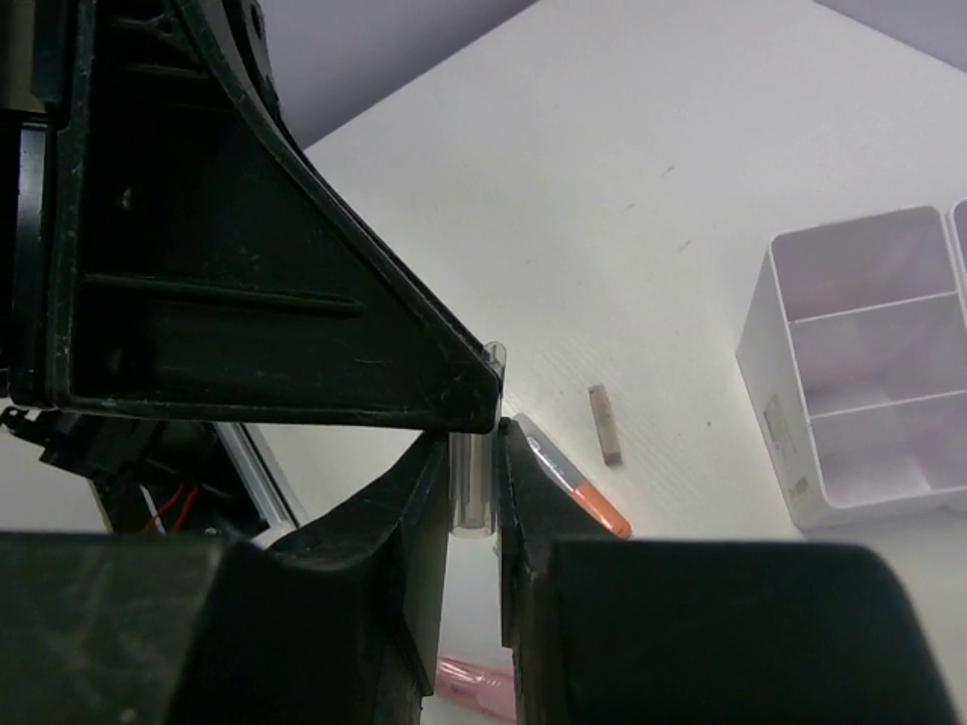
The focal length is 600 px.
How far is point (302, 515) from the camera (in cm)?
45.6
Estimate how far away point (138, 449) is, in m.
0.40
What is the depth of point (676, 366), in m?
0.46
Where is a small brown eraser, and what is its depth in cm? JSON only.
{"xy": [602, 411], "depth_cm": 43.1}
